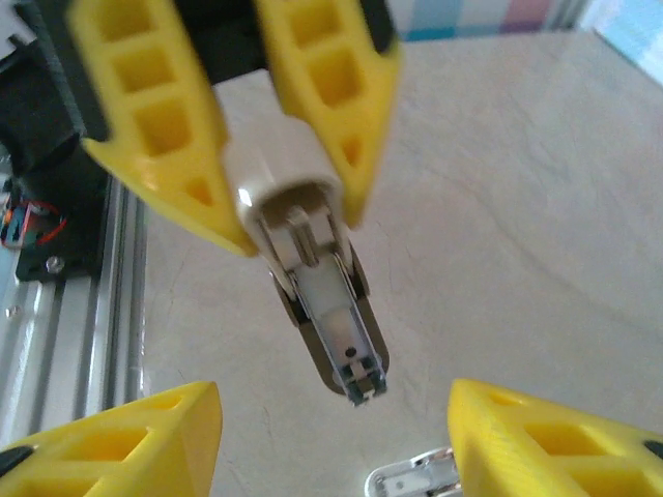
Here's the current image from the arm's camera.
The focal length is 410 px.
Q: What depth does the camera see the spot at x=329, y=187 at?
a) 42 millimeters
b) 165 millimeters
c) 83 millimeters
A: c
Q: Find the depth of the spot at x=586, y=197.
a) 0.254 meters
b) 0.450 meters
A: b
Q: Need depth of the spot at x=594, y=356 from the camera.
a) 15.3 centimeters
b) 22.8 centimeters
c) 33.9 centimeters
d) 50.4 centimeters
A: c
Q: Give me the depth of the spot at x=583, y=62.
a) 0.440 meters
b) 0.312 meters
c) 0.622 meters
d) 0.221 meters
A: c
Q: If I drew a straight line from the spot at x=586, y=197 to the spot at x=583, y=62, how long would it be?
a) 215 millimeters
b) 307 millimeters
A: b
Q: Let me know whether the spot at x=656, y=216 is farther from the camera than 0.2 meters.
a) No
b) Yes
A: b
